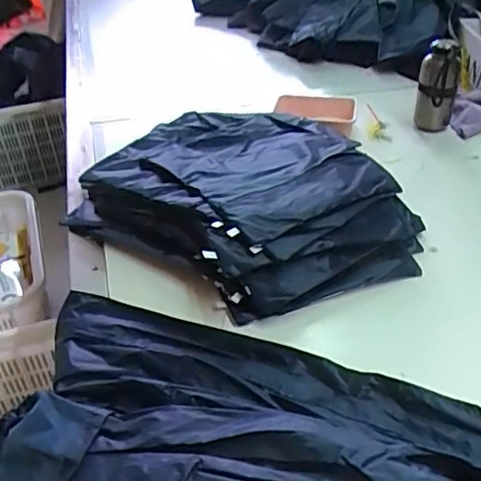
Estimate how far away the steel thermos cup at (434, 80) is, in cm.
109.6
